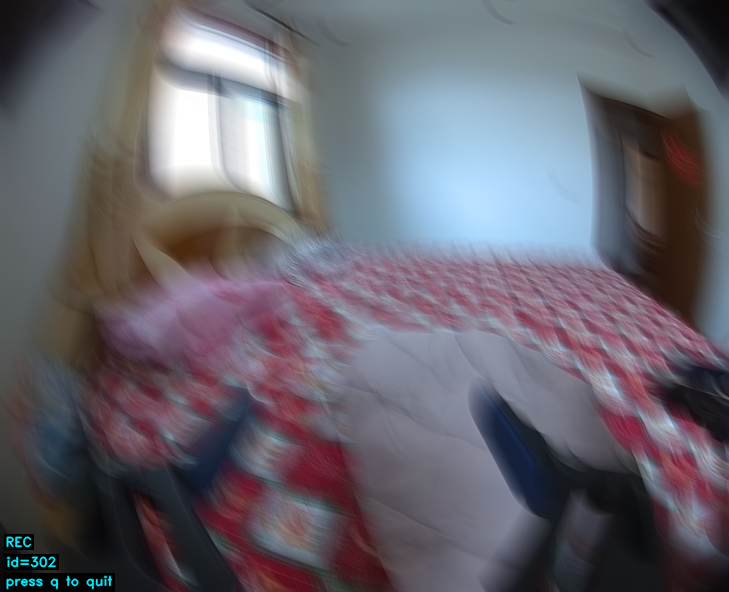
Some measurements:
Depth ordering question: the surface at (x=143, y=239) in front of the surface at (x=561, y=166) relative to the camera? Yes.
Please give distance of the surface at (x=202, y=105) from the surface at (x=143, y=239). 3.2 feet.
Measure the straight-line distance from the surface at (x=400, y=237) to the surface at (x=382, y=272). 4.4 feet.
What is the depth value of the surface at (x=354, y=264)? 4.7 feet.
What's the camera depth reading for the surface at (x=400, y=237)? 8.0 feet.
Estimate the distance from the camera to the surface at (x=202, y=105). 3.6 feet.
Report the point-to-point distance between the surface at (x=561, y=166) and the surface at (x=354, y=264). 6.5 feet.
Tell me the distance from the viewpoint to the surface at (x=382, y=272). 4.0 feet.
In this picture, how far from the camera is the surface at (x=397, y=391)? 0.9 feet.
